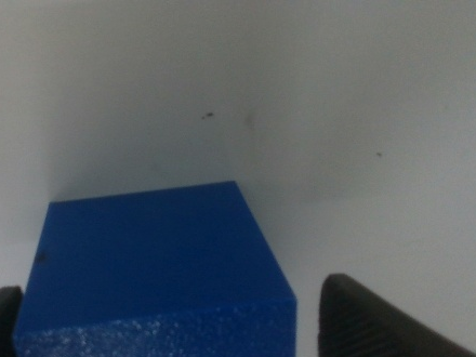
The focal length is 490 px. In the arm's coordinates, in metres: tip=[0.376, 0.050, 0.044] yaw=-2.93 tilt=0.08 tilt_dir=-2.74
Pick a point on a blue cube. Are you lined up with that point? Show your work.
Blue cube: at (156, 265)
Where the gripper would land: (183, 314)
Gap right in the picture ≈ -0.007 m
Gap up in the picture ≈ 0.020 m
Picture right, in the arm's axes = (cos(yaw), sin(yaw)) = (cos(-2.93), sin(-2.93)) = (-0.978, -0.210)
Picture up, in the arm's axes = (-sin(yaw), cos(yaw)) = (0.210, -0.978)
Move = gap right × picture right + gap up × picture up = -0.007 × (-0.978, -0.210) + 0.020 × (0.210, -0.978) = (0.011, -0.018) m
Target = tip + move = (0.376, 0.050) + (0.011, -0.018) = (0.387, 0.032) m
Length of the move = √(0.011² + (-0.018)²) = 0.021 m
Lined up (within 0.02 m)? 0.021 ≥ 0.02, so no
